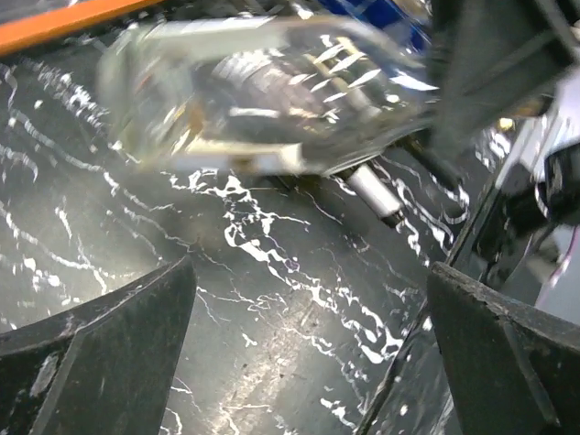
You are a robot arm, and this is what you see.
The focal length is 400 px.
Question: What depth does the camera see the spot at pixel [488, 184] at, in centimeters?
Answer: Approx. 55.0 centimeters

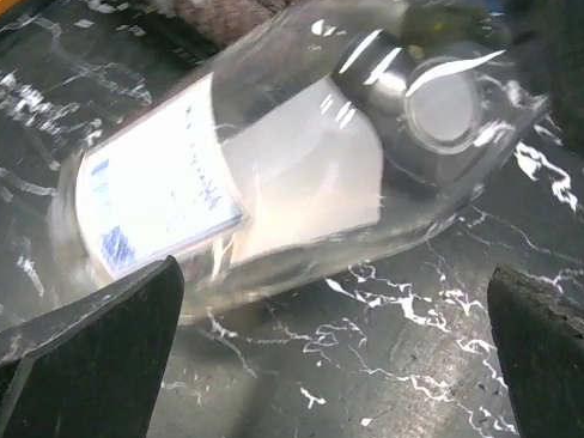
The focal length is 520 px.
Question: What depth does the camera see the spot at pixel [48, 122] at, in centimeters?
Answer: Approx. 36.2 centimeters

